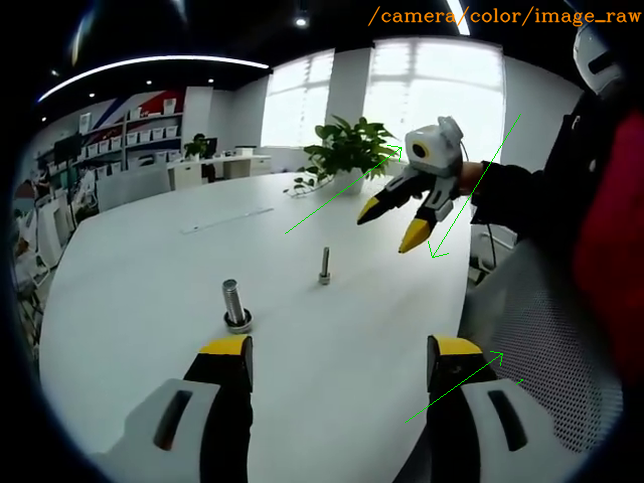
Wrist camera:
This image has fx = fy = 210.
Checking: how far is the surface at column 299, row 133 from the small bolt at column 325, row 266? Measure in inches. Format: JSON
{"estimate_in": 152.6}
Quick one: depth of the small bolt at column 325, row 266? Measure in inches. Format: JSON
{"estimate_in": 13.1}
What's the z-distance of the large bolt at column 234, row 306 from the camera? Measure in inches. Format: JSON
{"estimate_in": 8.3}
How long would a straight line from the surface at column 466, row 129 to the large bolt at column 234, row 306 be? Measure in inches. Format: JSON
{"estimate_in": 110.3}
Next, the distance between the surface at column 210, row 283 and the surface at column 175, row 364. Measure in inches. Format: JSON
{"estimate_in": 6.2}
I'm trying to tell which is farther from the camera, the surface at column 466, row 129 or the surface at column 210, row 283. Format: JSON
{"estimate": "surface at column 466, row 129"}
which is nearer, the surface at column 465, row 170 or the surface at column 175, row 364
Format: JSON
{"estimate": "surface at column 175, row 364"}
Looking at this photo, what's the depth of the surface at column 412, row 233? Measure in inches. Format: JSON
{"estimate_in": 10.1}
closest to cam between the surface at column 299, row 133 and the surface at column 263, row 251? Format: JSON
{"estimate": "surface at column 263, row 251"}
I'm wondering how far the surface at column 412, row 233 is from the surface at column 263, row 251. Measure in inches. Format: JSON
{"estimate_in": 11.3}
